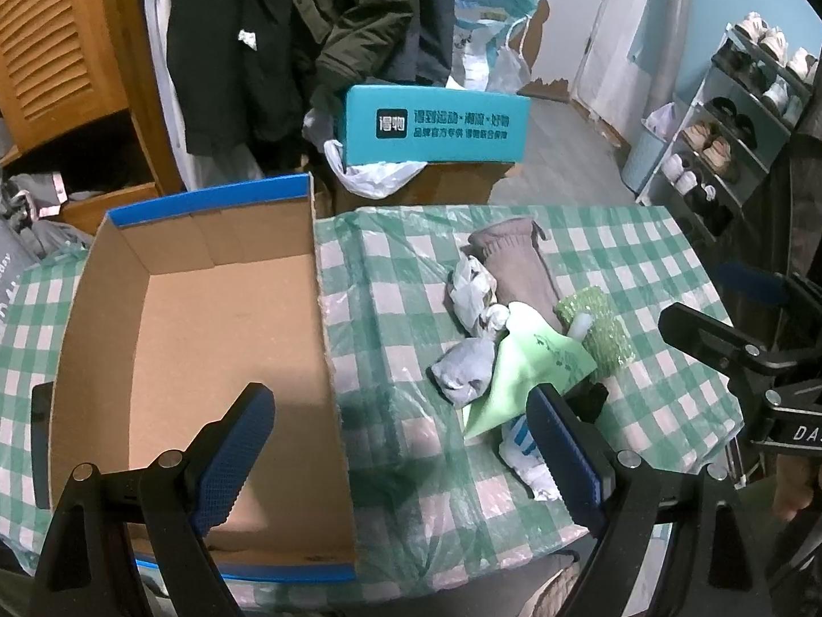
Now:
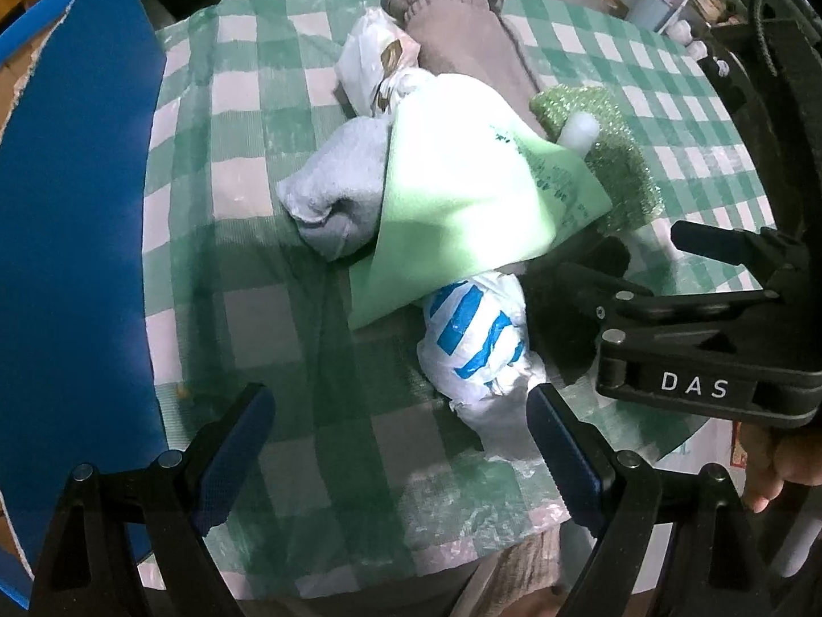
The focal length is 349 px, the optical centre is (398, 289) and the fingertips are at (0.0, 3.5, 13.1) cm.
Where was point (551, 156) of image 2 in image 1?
[563, 346]
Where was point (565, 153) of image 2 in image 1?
[571, 342]
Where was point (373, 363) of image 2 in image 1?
[476, 455]
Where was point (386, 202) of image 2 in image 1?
[494, 381]
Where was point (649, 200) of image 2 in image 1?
[624, 355]
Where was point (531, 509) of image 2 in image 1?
[559, 529]
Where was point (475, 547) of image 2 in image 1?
[531, 550]
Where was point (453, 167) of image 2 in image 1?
[522, 365]
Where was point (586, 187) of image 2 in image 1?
[582, 359]
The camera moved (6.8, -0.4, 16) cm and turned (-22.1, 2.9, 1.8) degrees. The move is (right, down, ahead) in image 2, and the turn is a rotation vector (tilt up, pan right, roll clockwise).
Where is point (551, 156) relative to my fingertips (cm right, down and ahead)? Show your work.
Same point in image 1: (563, 346)
Lens distortion: too large to triangulate
Depth by eye ~ 15.8 cm
Right of the camera ~ 7.8 cm
Down from the camera ~ -6.8 cm
Offset = (right, down, depth) - fingertips = (7.8, -6.8, 15.8) - (0.0, 3.5, 13.1) = (7.8, -10.3, 2.7) cm
Between the fingers? no
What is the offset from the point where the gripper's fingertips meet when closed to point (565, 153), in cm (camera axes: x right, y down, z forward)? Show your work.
Same point in image 1: (571, 342)
Lens distortion: too large to triangulate
Depth by eye ~ 16.1 cm
Right of the camera ~ 8.9 cm
Down from the camera ~ -7.2 cm
Offset = (right, down, depth) - fingertips = (8.9, -7.2, 16.1) - (0.0, 3.5, 13.1) = (8.9, -10.7, 3.0) cm
Between the fingers? no
